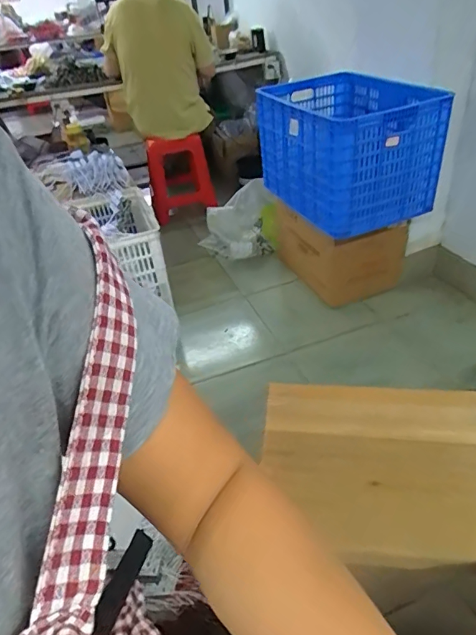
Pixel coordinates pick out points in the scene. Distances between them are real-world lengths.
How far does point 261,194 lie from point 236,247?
284 millimetres

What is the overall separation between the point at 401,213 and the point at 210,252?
964mm

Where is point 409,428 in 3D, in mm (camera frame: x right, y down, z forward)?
(254, 163, 651)

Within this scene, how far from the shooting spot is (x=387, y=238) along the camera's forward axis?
146.7 cm

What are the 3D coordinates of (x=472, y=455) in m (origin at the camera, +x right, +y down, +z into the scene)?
(0.325, 0.190, 0.610)

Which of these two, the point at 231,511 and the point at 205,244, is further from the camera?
the point at 205,244

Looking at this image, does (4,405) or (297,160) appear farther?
(297,160)

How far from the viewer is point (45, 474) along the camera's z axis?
0.212 m

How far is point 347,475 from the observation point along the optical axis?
0.620 meters

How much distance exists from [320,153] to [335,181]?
96 millimetres

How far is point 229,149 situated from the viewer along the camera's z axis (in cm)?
264.9

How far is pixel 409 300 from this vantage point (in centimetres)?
165.0

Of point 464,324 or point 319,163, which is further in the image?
point 464,324

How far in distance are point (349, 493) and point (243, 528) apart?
399 mm

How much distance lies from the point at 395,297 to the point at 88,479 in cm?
161.3

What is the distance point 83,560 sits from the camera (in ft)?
0.689

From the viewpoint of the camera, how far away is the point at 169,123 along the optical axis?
81.36 inches

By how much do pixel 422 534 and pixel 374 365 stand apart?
3.106 ft

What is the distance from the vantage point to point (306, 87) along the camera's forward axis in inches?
65.12

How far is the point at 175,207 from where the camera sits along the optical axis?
2.347 metres

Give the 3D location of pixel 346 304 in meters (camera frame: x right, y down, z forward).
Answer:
(0.414, -0.051, 1.687)

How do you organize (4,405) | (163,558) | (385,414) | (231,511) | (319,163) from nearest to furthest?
1. (4,405)
2. (231,511)
3. (385,414)
4. (163,558)
5. (319,163)

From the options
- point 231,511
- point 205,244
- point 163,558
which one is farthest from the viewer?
point 205,244
